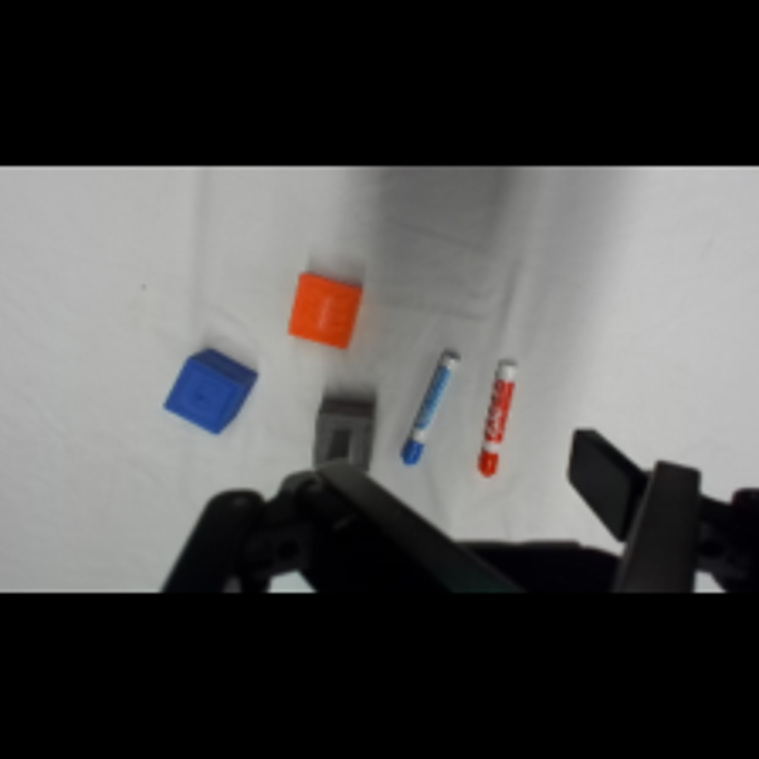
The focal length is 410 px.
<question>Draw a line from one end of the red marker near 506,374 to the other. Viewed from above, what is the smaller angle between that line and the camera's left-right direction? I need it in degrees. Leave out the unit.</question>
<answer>81</answer>
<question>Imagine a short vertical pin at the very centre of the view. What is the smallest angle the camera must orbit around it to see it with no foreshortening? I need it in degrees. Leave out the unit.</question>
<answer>77</answer>
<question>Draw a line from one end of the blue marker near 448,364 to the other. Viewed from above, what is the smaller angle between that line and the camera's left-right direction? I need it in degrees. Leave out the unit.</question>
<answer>69</answer>
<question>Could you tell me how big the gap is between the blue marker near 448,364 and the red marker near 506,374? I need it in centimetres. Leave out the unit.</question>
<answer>4.3</answer>
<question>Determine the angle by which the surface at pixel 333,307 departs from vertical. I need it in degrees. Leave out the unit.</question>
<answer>89</answer>
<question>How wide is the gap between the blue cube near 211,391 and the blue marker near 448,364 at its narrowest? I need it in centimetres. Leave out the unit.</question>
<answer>16.4</answer>
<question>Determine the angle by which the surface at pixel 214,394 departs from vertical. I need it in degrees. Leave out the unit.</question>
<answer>88</answer>
